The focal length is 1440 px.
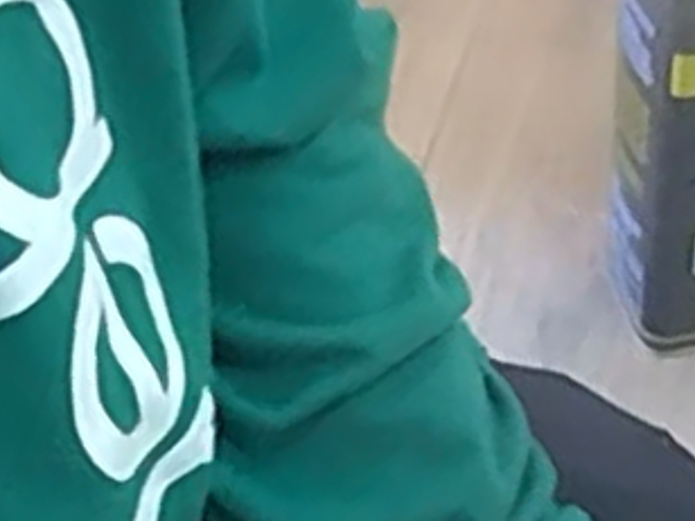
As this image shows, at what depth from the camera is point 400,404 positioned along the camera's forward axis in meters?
0.360

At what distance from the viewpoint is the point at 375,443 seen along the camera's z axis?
0.359m

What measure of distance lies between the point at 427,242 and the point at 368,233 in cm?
2.0

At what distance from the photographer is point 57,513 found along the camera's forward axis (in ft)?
0.902

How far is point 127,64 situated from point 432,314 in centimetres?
11.8

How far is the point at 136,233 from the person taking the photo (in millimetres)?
294

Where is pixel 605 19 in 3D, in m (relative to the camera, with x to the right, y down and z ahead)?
(0.192, -0.179, 1.063)

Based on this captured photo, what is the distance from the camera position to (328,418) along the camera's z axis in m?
0.359

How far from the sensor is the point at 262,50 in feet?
1.134

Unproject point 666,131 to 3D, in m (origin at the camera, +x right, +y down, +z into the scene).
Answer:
(0.156, -0.063, 0.698)

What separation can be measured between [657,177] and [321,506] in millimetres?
407

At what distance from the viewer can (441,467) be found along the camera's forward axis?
0.360 meters

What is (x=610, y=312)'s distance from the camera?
2.699 feet

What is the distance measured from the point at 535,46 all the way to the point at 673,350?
1.174 ft

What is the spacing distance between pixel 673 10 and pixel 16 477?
18.41 inches

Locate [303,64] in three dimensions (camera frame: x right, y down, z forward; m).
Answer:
(-0.011, -0.048, 0.354)

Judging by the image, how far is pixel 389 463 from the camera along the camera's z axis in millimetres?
359
